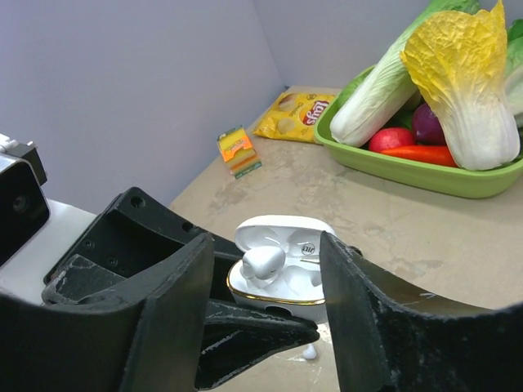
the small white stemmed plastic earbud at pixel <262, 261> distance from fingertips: 10mm.
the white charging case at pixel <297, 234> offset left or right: Right 15mm.
